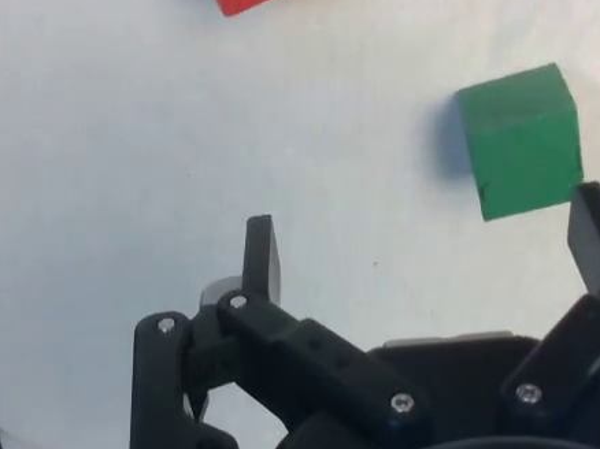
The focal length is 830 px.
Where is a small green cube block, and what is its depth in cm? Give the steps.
Position in the image: (519, 141)
Edge pixels: (509, 76), (541, 209)
Apparent span = sqrt((541 - 509)^2 + (209 - 76)^2) = 137 px
Real span: about 6.8 cm
Depth = focal length * real span / apparent span = 830 * 6.8 / 137 = 41.2 cm
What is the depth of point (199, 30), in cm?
41.4
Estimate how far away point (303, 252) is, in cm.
49.4
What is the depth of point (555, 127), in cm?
38.5
